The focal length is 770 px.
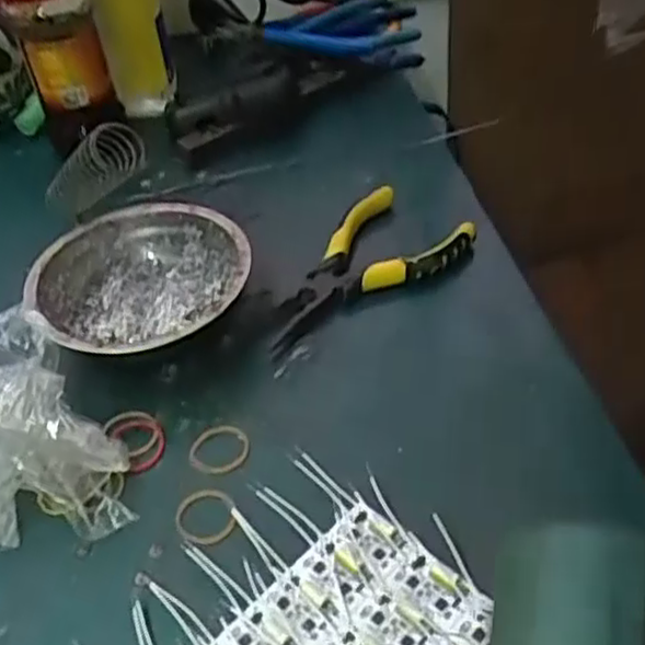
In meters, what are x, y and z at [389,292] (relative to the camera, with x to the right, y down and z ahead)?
(0.039, -0.017, 0.454)

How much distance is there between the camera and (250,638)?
31.8 cm

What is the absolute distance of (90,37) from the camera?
53.8 centimetres

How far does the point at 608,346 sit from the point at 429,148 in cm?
63.5

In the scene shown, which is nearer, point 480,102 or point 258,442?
point 258,442

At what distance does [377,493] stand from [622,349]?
819mm

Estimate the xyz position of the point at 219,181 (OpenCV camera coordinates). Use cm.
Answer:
(-7.2, -9.9, 53.9)

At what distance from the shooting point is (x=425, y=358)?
1.384 ft

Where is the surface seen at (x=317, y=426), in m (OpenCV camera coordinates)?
(-0.003, 0.053, 0.387)

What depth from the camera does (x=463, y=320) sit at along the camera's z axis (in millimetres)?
446

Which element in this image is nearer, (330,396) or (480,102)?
(330,396)

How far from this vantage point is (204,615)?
0.326 meters

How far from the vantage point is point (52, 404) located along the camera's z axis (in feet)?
1.109

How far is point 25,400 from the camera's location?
0.334m

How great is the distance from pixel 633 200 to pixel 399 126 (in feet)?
1.265

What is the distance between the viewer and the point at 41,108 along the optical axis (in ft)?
1.924

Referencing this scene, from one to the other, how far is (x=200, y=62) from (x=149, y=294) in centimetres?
31.5

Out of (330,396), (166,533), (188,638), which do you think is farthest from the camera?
(330,396)

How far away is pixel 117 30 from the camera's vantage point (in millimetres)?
595

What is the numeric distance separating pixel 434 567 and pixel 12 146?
481 mm

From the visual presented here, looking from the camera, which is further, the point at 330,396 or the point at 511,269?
the point at 511,269

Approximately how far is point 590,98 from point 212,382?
24.63 inches

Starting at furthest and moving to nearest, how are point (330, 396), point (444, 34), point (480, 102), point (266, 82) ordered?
1. point (480, 102)
2. point (444, 34)
3. point (266, 82)
4. point (330, 396)
